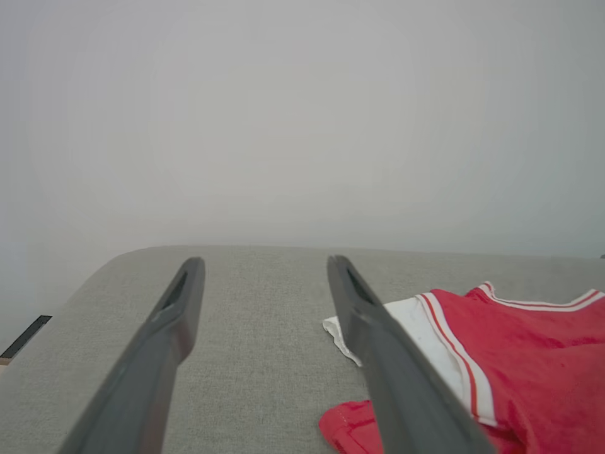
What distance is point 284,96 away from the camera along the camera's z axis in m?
0.511

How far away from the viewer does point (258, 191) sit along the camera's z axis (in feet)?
1.927

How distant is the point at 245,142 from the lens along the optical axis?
0.541 m

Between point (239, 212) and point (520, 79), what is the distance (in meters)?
0.534

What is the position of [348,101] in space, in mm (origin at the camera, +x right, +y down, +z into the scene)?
(77, -212, 525)

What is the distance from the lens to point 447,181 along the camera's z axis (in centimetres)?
60.8

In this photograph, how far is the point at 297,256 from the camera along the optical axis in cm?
44.1

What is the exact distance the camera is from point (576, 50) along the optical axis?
1.697ft

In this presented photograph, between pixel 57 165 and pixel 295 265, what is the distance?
0.494 meters

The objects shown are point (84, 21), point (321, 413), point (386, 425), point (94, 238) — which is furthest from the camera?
point (94, 238)

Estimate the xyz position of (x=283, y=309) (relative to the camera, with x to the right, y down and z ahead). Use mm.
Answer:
(-22, 91, 345)

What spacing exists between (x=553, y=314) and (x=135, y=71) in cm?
64.1

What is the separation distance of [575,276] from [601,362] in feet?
0.510

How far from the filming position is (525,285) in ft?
1.263

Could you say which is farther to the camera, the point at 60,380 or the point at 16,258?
the point at 16,258

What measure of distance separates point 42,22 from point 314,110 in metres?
0.458

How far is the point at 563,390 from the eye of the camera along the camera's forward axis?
25.4 centimetres

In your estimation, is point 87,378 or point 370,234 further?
point 370,234

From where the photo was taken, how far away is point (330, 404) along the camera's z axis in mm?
253

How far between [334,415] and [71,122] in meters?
0.599

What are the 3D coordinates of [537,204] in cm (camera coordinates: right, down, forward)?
(46.0, -4.5, 64.7)

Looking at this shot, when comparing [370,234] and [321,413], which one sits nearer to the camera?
[321,413]

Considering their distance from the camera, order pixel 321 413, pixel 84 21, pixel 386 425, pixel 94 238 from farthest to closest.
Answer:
pixel 94 238, pixel 84 21, pixel 321 413, pixel 386 425
